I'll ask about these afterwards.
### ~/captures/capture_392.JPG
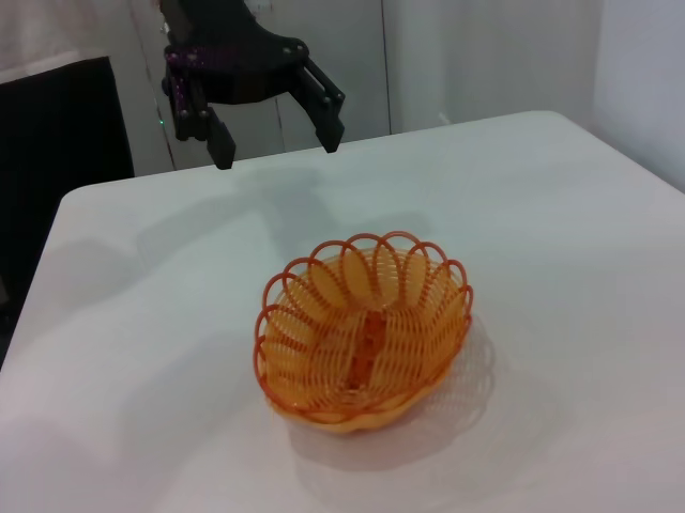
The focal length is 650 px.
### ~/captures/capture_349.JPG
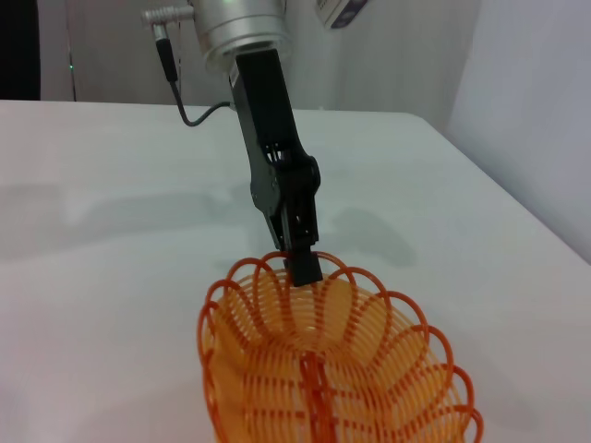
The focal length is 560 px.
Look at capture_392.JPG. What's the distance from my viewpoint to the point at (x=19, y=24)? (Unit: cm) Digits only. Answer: 106.0
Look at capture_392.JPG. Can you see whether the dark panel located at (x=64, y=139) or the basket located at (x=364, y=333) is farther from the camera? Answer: dark panel
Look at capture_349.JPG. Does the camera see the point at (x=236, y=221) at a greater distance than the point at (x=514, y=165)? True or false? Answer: false
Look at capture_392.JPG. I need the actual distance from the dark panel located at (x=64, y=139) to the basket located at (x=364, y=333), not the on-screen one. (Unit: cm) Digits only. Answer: 92.6
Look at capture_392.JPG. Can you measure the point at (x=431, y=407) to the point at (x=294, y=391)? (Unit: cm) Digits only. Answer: 9.0
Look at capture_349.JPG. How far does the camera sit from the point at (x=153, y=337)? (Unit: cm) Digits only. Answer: 39.6
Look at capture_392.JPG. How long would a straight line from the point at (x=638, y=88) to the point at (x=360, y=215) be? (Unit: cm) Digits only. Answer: 36.6
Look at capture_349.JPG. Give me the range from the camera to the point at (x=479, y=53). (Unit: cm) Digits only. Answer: 79.9
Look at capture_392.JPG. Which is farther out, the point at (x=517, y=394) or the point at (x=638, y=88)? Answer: point at (x=638, y=88)
